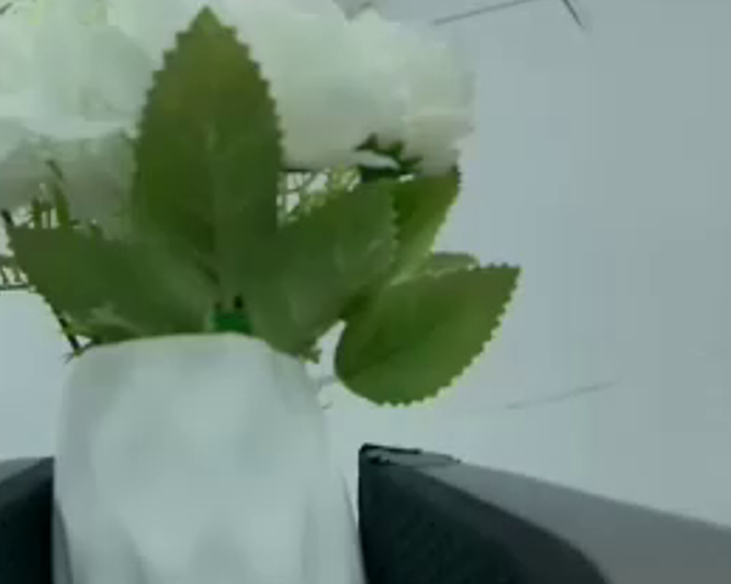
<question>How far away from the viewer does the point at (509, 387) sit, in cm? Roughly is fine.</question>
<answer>About 122cm.</answer>
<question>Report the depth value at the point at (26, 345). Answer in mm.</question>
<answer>Its depth is about 1445mm.</answer>
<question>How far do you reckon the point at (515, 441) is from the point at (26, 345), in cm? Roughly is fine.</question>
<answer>Roughly 186cm in a straight line.</answer>
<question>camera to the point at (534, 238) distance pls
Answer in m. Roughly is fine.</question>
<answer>Looks like 1.29m.</answer>
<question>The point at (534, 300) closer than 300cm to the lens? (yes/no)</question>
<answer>Yes</answer>
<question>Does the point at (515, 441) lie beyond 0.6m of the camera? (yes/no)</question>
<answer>Yes</answer>
